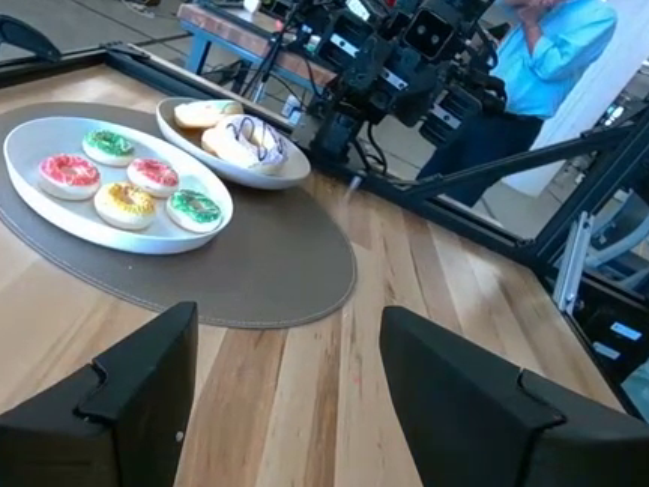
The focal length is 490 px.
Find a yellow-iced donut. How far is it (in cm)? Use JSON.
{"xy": [123, 202], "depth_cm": 40.3}
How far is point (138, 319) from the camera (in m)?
0.328
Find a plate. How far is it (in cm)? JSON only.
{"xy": [50, 136], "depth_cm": 45.0}
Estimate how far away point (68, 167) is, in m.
0.406
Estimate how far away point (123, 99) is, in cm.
65.9
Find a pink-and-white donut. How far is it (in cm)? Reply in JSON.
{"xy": [69, 178], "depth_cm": 39.5}
